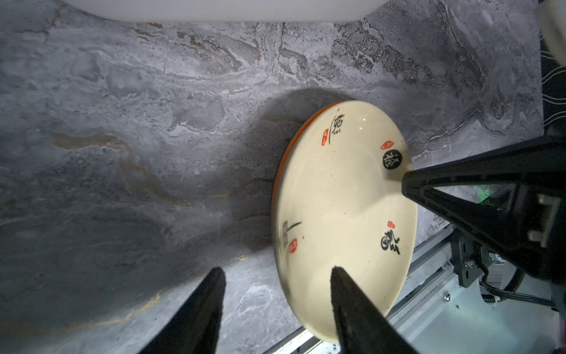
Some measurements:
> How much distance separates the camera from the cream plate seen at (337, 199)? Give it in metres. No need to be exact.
About 0.16m
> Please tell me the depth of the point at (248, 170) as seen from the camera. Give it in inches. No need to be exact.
About 6in
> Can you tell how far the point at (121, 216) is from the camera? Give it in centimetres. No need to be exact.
About 11cm
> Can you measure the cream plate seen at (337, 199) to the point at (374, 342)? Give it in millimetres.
About 102mm
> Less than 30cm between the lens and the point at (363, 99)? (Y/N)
Y
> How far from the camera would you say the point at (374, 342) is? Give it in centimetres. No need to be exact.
About 6cm
